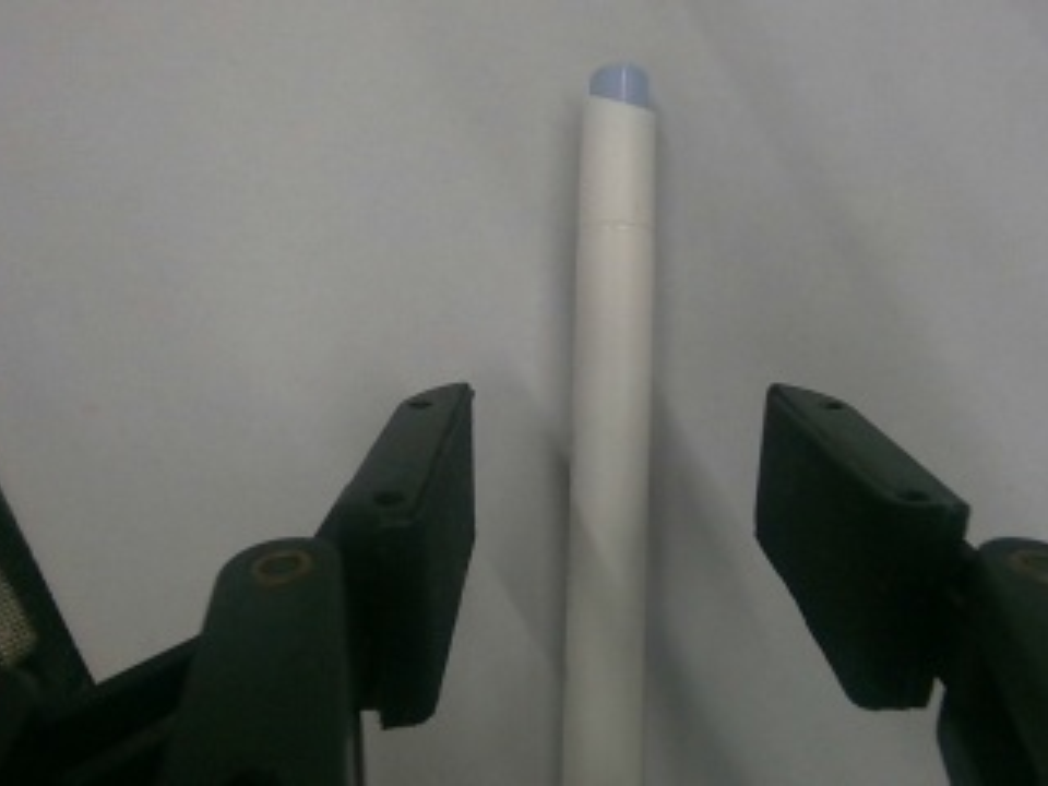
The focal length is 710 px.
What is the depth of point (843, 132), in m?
0.133
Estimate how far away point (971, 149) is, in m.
0.134
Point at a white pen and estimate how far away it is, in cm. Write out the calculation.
Pixel: (610, 427)
Edges: (576, 425), (651, 427)
Size in pixels = sqrt((651 - 576)**2 + (427 - 425)**2) = 75 px
True size ~ 1.2 cm
Distance = focal length * true size / size in pixels = 710 * 1.2 / 75 = 11.4 cm
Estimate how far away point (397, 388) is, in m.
0.125
